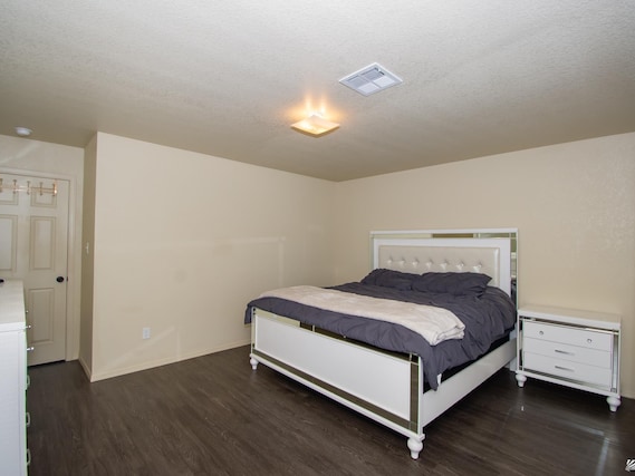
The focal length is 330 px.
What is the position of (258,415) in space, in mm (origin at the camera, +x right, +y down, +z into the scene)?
(-473, 1420, 2643)

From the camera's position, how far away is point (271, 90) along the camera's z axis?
2259 millimetres

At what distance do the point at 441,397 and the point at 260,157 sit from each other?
319 cm

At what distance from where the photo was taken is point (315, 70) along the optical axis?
6.51ft

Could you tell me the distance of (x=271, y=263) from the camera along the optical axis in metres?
4.69

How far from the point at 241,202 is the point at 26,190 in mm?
2251

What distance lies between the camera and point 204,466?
205cm

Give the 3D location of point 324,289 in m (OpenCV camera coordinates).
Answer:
(0.08, 0.60, 3.86)

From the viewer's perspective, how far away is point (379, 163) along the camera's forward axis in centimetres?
425

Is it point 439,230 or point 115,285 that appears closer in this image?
point 115,285

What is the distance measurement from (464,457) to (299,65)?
2.67 m

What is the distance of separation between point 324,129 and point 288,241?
8.02ft

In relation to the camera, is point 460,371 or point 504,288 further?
point 504,288

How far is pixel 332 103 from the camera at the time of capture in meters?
2.44

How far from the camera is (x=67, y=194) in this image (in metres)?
3.75

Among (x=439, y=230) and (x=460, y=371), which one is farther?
(x=439, y=230)

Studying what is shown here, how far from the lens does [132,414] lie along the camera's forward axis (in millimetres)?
2644

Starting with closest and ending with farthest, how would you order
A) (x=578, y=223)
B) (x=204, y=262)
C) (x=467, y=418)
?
1. (x=467, y=418)
2. (x=578, y=223)
3. (x=204, y=262)

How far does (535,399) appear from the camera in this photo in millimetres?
2928

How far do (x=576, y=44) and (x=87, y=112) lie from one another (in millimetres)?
3364

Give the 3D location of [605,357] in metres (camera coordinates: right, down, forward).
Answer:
(2.42, 1.00, 2.74)

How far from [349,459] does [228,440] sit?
856 millimetres

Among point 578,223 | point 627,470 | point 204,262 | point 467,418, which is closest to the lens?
point 627,470
